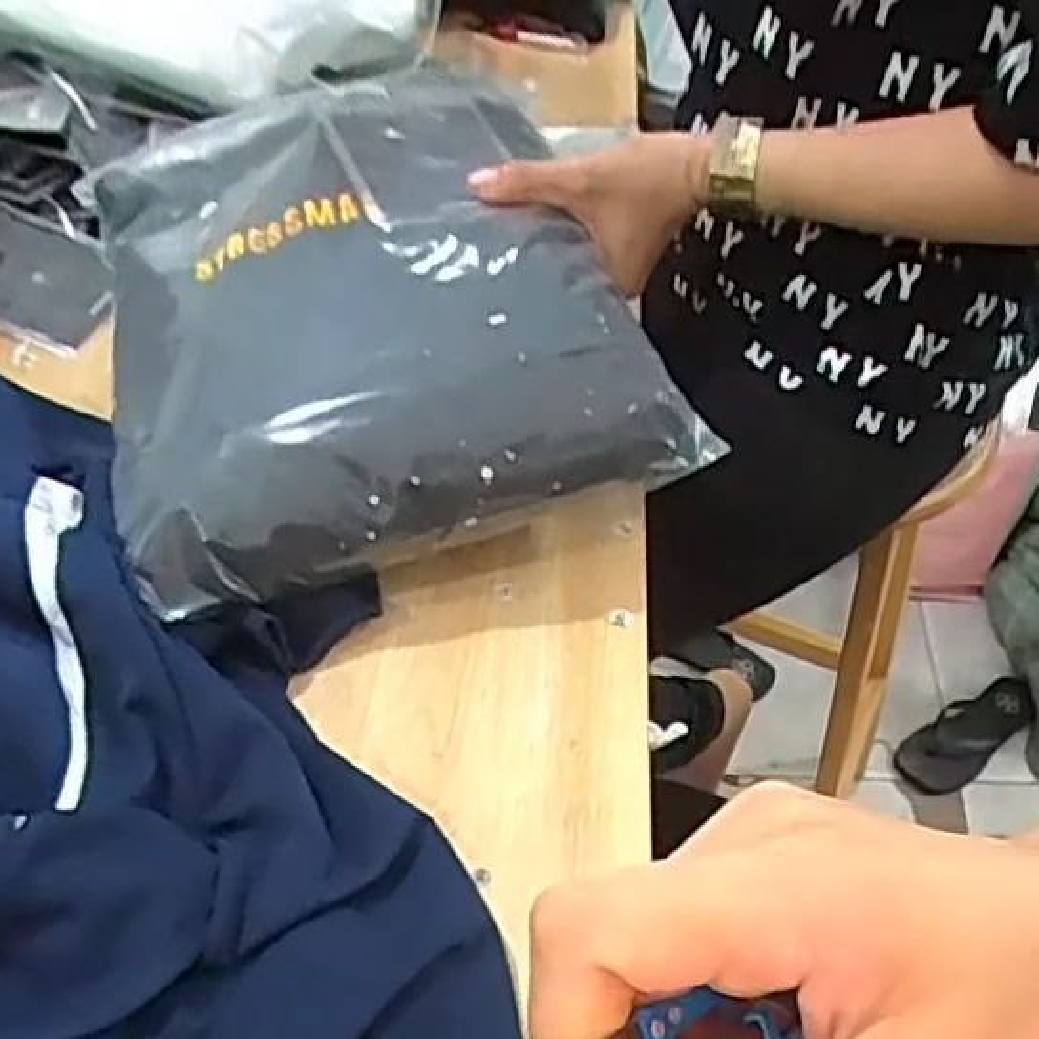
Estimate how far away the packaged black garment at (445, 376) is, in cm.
57.3
